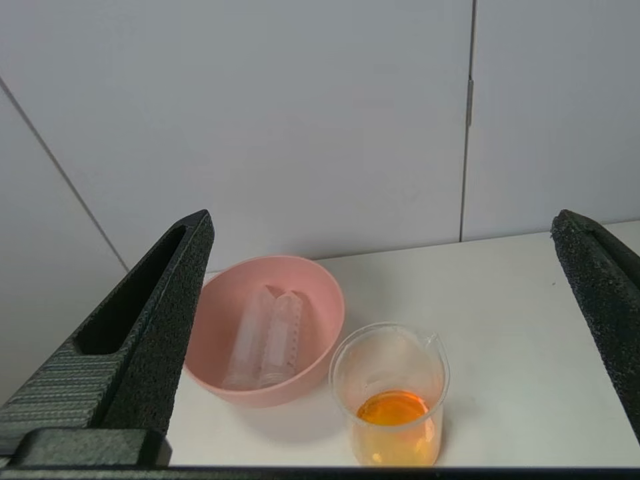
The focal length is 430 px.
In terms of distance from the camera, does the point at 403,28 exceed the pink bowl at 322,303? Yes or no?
no

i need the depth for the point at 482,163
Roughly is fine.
44 cm

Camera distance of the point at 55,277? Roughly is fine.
54 cm

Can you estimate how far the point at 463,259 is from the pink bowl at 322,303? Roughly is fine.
18 cm

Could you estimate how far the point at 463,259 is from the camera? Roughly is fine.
49 cm

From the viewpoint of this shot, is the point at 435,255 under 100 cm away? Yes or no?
yes

